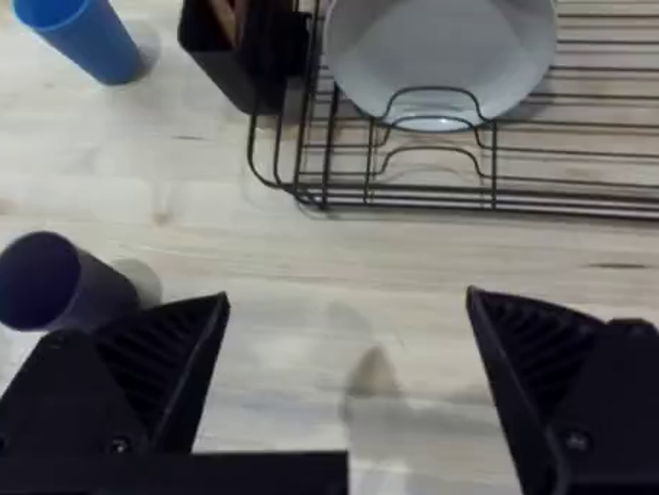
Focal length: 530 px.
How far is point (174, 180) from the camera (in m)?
0.52
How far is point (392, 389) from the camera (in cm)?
43.9
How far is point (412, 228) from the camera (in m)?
0.47
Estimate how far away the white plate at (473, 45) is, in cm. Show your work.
True size ≈ 17.4 cm
Edge pixels: (328, 66), (549, 66)
Size in the image = 549 − 328 = 221 px
Distance = focal length × true size ÷ size in the image = 530 × 17.4 ÷ 221 = 41.7 cm
